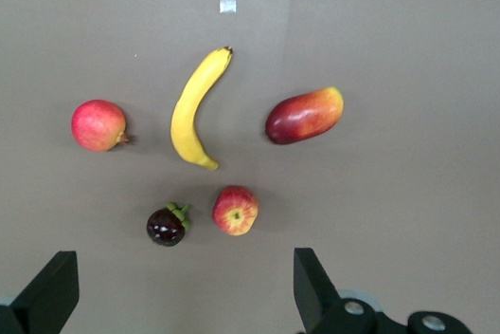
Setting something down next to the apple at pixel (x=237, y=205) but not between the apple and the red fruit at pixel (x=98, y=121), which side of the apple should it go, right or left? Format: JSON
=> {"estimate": "right"}
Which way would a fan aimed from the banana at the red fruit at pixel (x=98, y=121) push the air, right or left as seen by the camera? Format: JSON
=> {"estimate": "left"}
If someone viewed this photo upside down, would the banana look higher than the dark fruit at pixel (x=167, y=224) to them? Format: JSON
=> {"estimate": "no"}
